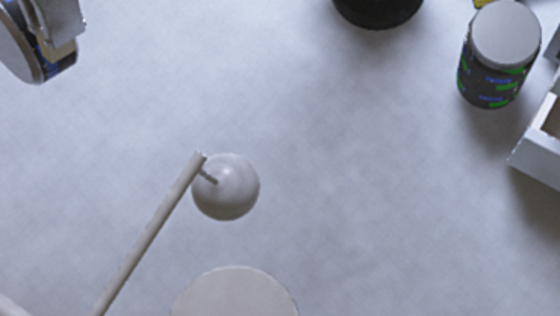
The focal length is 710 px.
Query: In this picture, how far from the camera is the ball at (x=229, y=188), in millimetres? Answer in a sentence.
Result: The camera is 437 mm from the ball at (x=229, y=188).
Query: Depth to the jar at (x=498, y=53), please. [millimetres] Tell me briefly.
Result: Roughly 640 mm.
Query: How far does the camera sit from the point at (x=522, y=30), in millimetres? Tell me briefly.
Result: Around 640 mm.
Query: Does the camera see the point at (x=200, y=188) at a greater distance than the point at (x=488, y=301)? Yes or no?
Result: no
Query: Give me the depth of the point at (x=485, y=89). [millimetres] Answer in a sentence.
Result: The depth is 707 mm.
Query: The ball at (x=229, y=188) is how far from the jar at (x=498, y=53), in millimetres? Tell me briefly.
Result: Approximately 330 mm.
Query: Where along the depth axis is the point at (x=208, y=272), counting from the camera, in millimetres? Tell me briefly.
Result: 778 mm, roughly.
